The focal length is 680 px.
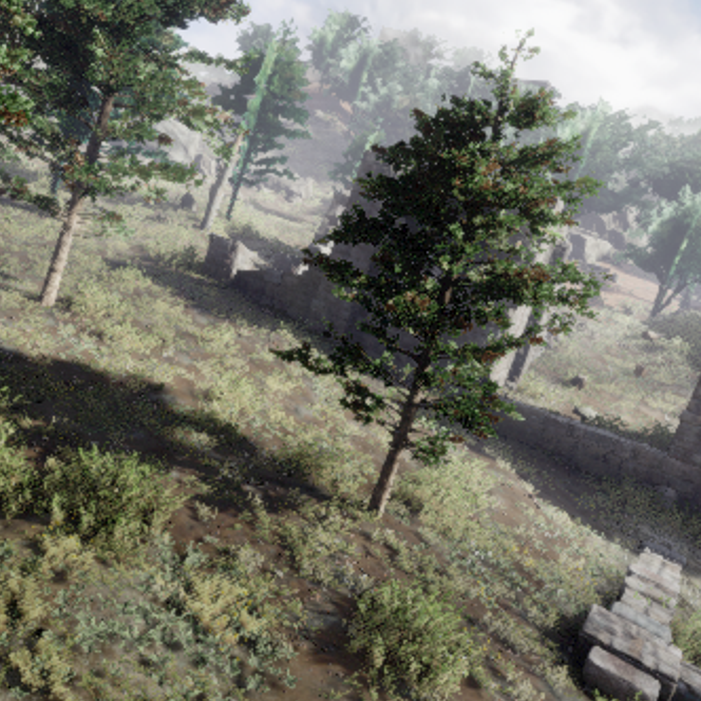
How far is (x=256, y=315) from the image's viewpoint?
21.1m

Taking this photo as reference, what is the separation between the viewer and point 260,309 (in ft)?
74.3

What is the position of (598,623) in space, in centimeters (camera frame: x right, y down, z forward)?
(370, 424, 1135)

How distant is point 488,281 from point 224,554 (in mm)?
5928

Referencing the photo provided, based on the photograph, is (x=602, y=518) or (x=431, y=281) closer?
(x=431, y=281)

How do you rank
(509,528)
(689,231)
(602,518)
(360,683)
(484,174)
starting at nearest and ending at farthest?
(360,683), (484,174), (509,528), (602,518), (689,231)

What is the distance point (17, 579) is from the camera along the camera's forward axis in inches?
279

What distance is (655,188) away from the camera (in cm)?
5843

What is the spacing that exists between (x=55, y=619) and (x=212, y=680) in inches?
73.4

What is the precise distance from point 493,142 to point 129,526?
7.74 metres

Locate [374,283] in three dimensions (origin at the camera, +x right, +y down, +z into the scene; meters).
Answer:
(0.32, -1.09, 11.37)

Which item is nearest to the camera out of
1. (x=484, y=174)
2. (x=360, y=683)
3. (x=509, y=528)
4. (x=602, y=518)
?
(x=360, y=683)

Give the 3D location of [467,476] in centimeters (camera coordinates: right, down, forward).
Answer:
(247, 281, 1583)

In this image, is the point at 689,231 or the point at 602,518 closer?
the point at 602,518

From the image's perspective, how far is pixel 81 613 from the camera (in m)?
7.16

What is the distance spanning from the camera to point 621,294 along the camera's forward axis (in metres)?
56.5

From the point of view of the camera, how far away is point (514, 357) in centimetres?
2545

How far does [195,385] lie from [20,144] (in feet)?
23.7

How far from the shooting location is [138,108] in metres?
15.7

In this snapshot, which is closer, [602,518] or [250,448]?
[250,448]

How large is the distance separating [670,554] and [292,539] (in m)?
10.1

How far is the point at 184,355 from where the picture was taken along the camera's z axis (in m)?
16.4

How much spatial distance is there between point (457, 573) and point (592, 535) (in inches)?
224
